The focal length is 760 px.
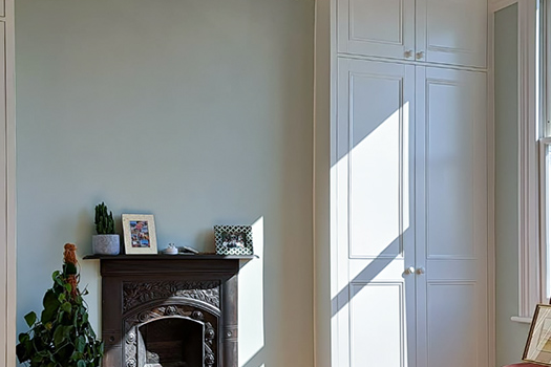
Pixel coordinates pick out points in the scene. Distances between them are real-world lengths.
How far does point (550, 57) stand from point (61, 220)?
3013mm

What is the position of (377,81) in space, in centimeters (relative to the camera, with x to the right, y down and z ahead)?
(63, -63, 474)

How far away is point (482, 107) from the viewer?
5.01 meters

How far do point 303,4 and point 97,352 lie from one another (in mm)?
2475

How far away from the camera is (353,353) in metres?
4.58

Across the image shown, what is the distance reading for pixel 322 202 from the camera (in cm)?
467

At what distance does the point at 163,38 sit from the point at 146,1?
0.23 metres

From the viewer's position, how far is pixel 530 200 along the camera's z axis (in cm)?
463

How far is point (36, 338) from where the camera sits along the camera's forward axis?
12.4 feet

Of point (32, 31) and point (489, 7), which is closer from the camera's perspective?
point (32, 31)

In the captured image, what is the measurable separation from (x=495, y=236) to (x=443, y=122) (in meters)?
0.82

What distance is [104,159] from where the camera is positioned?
429cm

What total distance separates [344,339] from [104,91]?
202 cm

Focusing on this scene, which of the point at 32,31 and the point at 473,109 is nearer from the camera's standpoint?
the point at 32,31

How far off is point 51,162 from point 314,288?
176 cm

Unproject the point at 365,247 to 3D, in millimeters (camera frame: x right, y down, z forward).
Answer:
(550, 393, 4650)

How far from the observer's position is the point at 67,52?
423 cm

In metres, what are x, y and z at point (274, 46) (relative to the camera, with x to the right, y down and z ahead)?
(-0.01, -0.85, 4.75)

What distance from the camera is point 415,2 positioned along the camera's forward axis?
4.87m

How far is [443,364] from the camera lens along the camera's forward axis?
482cm
